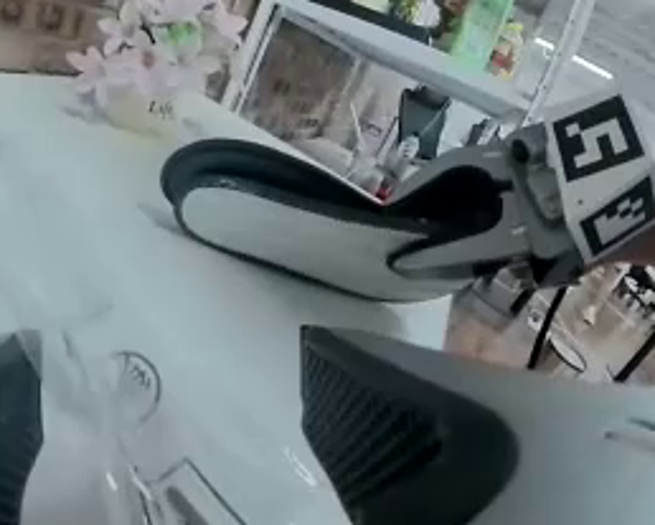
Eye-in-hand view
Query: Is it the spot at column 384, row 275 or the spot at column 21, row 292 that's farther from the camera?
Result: The spot at column 384, row 275
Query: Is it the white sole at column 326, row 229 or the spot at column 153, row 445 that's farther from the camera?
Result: The white sole at column 326, row 229
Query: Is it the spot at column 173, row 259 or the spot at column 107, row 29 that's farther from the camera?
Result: The spot at column 107, row 29
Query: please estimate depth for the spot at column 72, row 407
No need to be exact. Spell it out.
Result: Sixteen centimetres
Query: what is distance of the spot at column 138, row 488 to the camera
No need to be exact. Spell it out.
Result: Fifteen centimetres
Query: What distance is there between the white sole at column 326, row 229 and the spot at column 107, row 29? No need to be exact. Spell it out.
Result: Thirty-three centimetres
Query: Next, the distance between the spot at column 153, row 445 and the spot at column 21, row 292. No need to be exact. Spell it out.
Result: Eleven centimetres
